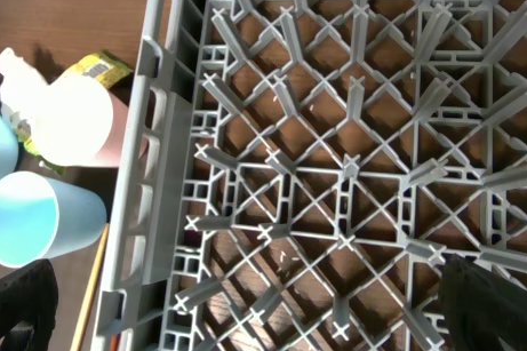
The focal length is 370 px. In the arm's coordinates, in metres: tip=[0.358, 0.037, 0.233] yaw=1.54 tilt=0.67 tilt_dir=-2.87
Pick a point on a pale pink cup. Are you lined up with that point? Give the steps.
Pale pink cup: at (78, 126)
Spot straight below the gripper: (315, 250)
Gap right in the picture ≈ -0.183 m
Gap up in the picture ≈ 0.098 m
Picture right, in the arm's axes = (cos(yaw), sin(yaw)) = (cos(1.54), sin(1.54)) = (0.031, 1.000)
Picture up, in the arm's axes = (-sin(yaw), cos(yaw)) = (-1.000, 0.031)
Move = gap right × picture right + gap up × picture up = -0.183 × (0.031, 1.000) + 0.098 × (-1.000, 0.031) = (-0.104, -0.180) m
New position = tip + move = (0.358, 0.037) + (-0.104, -0.180) = (0.254, -0.143) m
Length of the move = √((-0.104)² + (-0.180)²) = 0.208 m
Lined up (within 0.02 m)? 0.208 ≥ 0.02, so no
